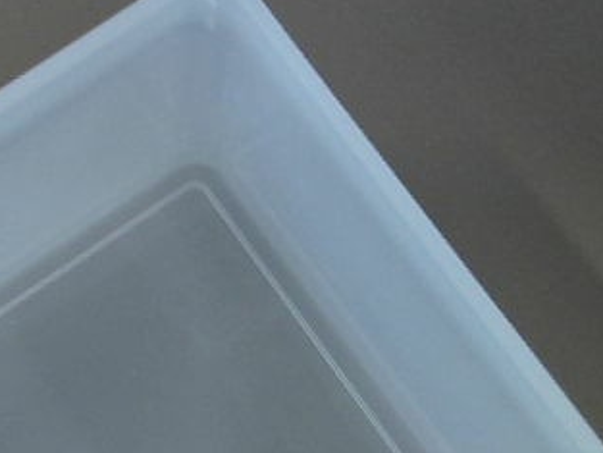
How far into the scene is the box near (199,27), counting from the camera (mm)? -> 208 mm.
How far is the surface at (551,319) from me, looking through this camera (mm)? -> 290 mm.
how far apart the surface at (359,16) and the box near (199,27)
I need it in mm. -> 112 mm.
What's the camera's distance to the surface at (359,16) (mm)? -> 308 mm.
